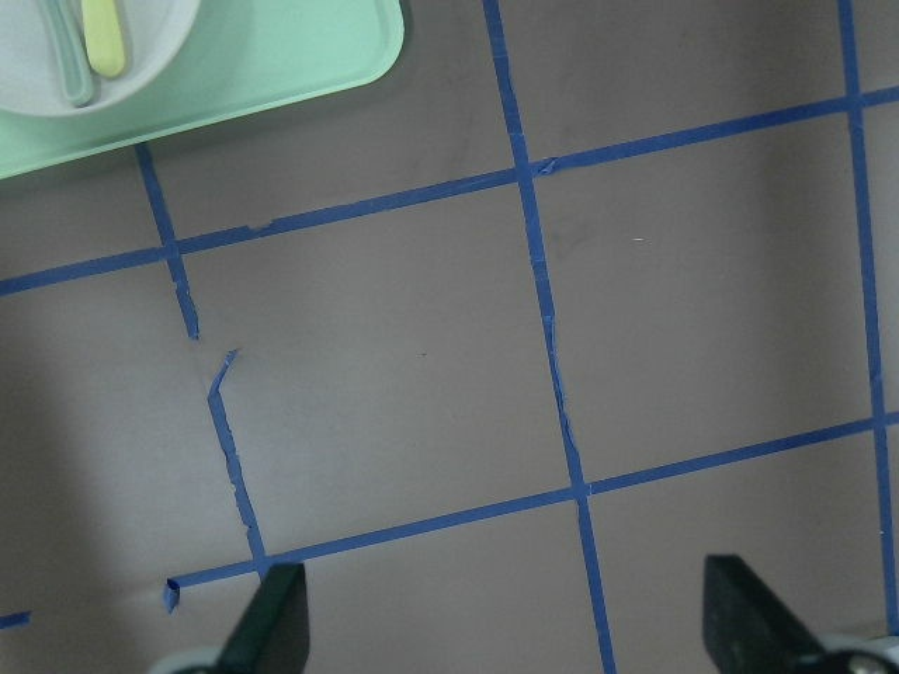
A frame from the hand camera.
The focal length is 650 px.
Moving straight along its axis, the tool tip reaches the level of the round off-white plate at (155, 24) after 271 millimetres.
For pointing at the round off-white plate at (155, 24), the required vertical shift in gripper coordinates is up.
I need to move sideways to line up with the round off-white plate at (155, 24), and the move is 201 millimetres to the left.
